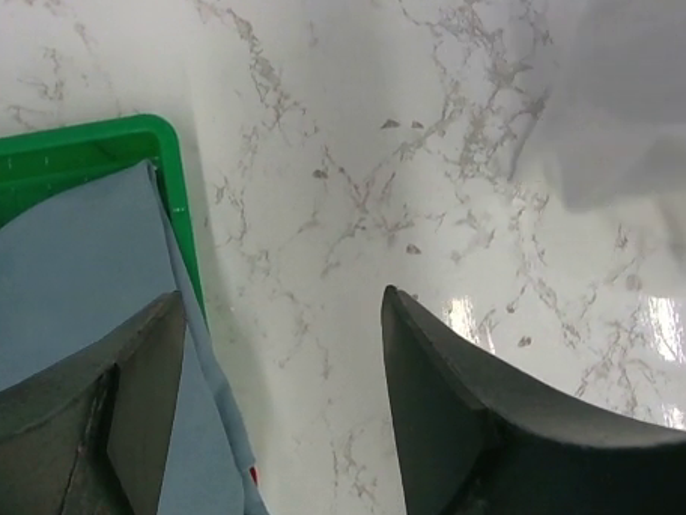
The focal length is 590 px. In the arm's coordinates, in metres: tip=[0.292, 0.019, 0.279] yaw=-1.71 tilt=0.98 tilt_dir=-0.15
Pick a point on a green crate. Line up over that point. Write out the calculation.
Green crate: at (23, 152)
Going straight down, the gripper lands at: (276, 295)
Gap right in the picture ≈ -0.153 m
Gap up in the picture ≈ 0.087 m
Picture right, in the arm's axes = (cos(yaw), sin(yaw)) = (cos(-1.71), sin(-1.71)) = (-0.139, -0.990)
Picture up, in the arm's axes = (-sin(yaw), cos(yaw)) = (0.990, -0.139)
Move = gap right * picture right + gap up * picture up = -0.153 * (-0.139, -0.990) + 0.087 * (0.990, -0.139) = (0.107, 0.139) m
New position = tip + move = (0.292, 0.019) + (0.107, 0.139) = (0.399, 0.158) m
Length of the move = sqrt(0.107^2 + 0.139^2) = 0.175 m
Already lined up (within 0.02 m)? 0.175 >= 0.02, so no
